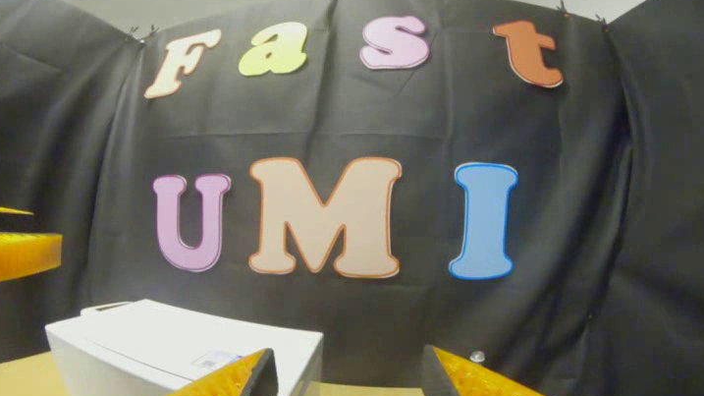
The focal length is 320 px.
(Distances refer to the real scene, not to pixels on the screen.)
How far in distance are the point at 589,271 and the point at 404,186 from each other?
1.785ft

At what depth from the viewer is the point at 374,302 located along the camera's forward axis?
2.243 feet

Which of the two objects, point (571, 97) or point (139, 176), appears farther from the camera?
point (139, 176)

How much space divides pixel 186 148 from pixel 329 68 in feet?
1.574

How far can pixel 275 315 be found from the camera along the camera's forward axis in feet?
2.331

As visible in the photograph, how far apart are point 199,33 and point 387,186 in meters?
0.901

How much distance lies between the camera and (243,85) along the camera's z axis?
2.654 feet

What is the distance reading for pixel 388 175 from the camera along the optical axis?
714mm

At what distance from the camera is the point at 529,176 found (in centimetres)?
66.4

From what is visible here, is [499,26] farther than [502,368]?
Yes

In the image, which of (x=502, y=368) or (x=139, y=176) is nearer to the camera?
(x=502, y=368)

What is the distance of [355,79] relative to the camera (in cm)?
76.8

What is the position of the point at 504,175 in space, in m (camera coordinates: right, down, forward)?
(0.359, -0.066, 0.673)

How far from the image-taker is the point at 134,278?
2.526 ft

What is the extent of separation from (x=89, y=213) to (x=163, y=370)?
0.833 meters

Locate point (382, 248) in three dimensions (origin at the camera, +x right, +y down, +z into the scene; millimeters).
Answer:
(69, 128, 695)

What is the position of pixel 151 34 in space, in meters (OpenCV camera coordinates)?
(-0.799, -0.774, 0.893)

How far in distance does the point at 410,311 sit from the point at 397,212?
26.5cm

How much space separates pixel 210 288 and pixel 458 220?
2.173ft

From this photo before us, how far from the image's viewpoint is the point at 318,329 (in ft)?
2.272

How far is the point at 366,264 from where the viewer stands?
2.281ft
